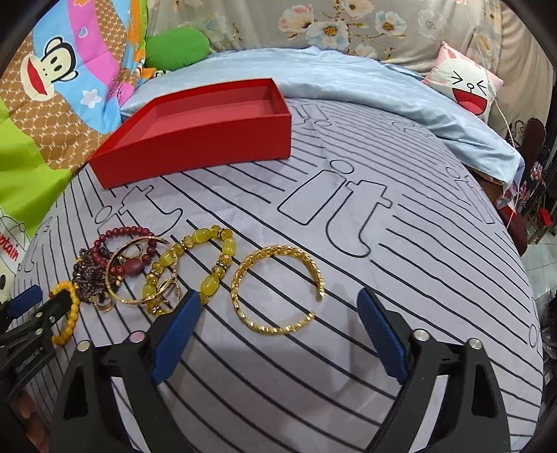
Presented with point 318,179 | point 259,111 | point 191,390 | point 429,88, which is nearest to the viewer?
point 191,390

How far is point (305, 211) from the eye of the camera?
0.172m

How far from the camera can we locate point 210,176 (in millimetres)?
202

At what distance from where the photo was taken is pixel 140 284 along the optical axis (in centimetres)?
13.3

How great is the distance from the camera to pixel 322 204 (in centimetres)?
17.7

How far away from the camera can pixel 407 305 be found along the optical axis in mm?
120

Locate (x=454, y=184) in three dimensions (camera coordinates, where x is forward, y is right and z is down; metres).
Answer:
(0.202, 0.221, -0.064)

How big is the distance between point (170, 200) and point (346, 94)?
377 millimetres

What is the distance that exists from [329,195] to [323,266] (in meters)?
0.071

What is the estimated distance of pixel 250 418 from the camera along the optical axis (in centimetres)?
8.3

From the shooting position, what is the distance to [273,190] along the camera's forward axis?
7.40 inches

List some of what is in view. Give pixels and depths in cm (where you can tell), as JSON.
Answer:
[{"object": "gold cuff bangle", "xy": [279, 289]}, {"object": "yellow stone bracelet", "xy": [216, 258]}, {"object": "green cushion", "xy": [178, 45]}, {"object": "cartoon face pillow", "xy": [463, 84]}, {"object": "light blue blanket", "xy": [348, 80], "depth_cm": 40.1}]

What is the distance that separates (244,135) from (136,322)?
0.597ft

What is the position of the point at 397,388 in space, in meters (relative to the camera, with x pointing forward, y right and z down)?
(0.088, 0.069, 0.090)

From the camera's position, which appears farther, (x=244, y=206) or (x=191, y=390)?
(x=244, y=206)

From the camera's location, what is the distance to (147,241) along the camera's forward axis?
155 millimetres

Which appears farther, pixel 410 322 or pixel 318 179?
pixel 318 179

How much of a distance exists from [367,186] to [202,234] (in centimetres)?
15.4
